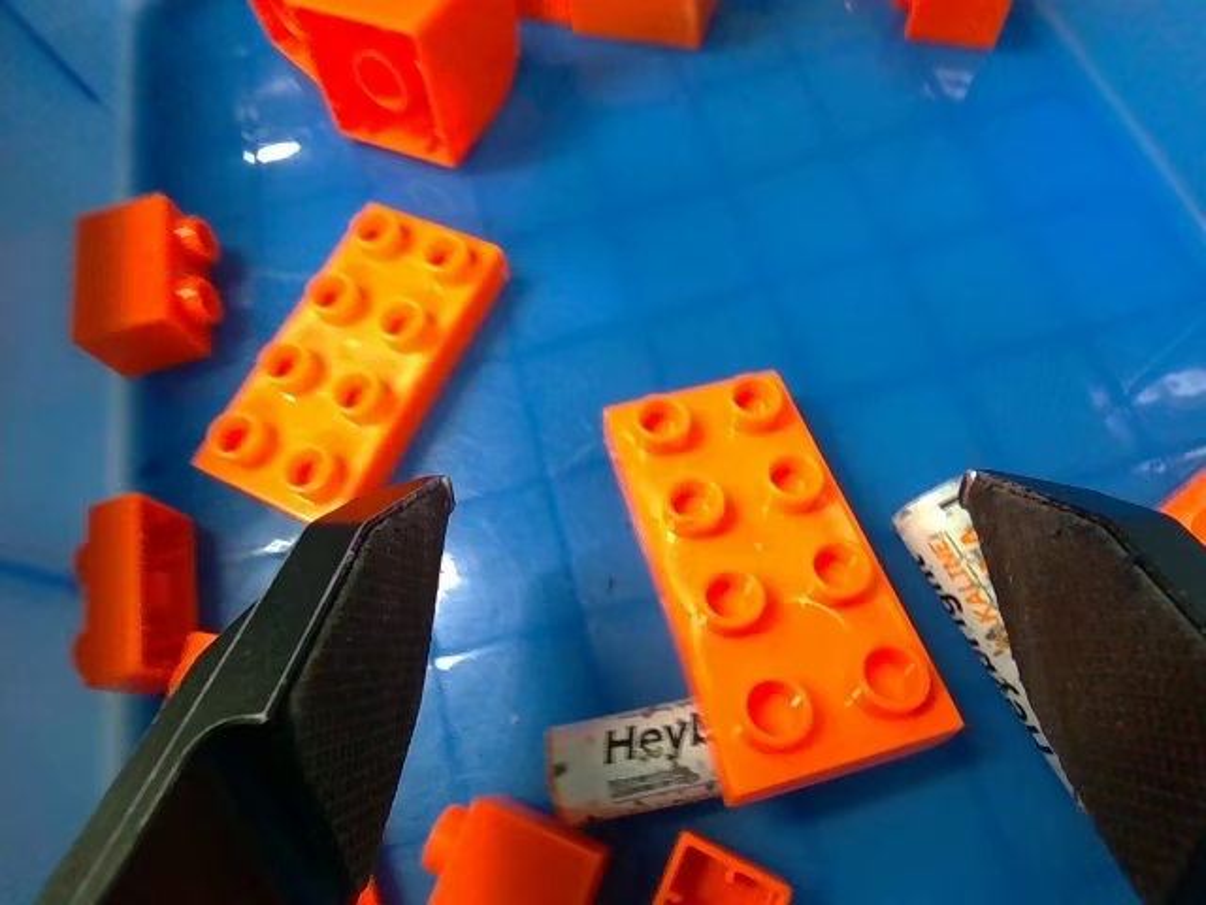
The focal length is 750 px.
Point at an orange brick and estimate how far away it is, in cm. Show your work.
Pixel: (773, 575)
Opposite edges: (717, 383), (847, 769)
Size in the image = sqrt((847 - 717)^2 + (769 - 383)^2) = 407 px
Actual size ≈ 6.3 cm
Depth = focal length * actual size / size in the image = 750 * 6.3 / 407 = 11.6 cm
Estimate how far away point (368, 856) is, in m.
0.072
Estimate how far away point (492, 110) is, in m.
0.167
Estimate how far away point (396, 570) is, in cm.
8.2
